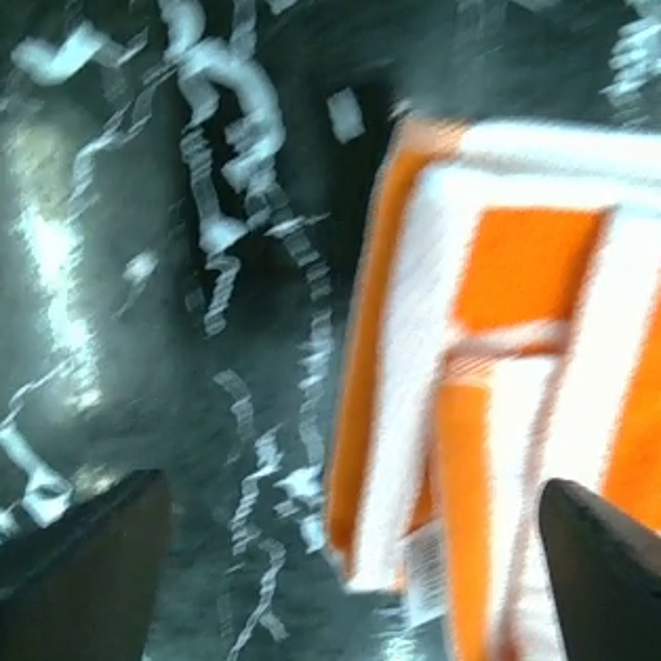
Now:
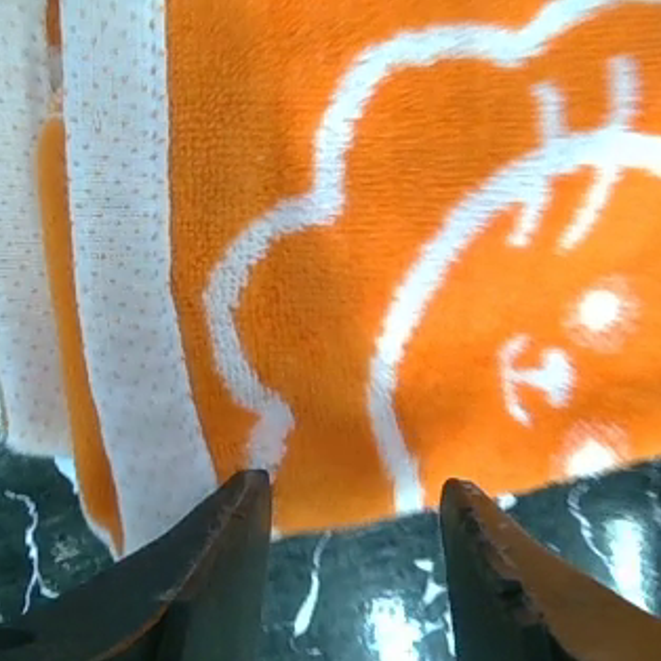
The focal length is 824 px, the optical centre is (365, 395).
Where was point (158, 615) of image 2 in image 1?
on the gripper
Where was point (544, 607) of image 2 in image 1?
on the gripper
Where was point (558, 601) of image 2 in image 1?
on the gripper
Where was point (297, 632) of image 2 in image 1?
out of view
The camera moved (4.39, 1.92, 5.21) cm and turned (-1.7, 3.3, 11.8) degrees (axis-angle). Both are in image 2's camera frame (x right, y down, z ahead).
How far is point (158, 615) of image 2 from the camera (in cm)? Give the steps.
Match in image 1: it moves with the camera, so can't triangulate
Estimated depth ≈ 8.2 cm
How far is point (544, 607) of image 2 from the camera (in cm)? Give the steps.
Match in image 1: it moves with the camera, so can't triangulate
Estimated depth ≈ 8.6 cm
